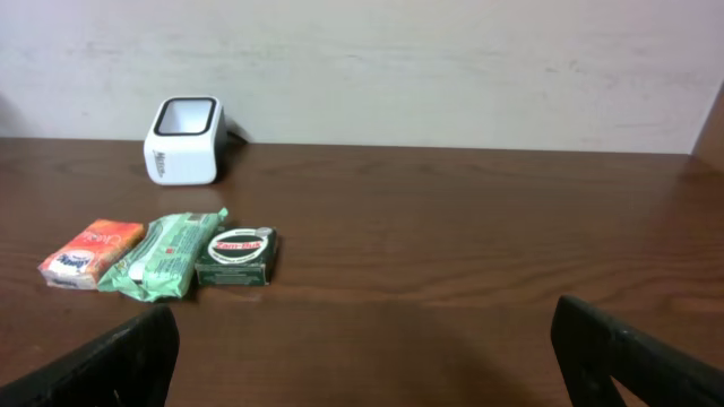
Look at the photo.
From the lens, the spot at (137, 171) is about 20.6 inches away.
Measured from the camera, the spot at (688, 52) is 20.9 inches away.
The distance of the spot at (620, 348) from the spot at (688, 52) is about 26.5 inches.
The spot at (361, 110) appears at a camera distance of 23.0 inches.
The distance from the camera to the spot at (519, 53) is 21.1 inches.
